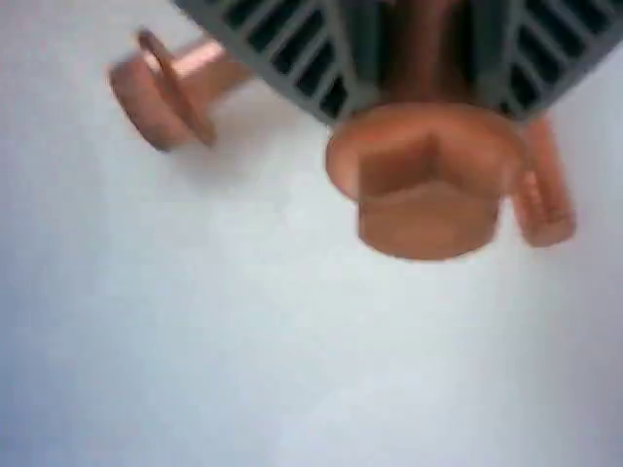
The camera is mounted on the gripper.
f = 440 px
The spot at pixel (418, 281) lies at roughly 6.3 inches from the camera.
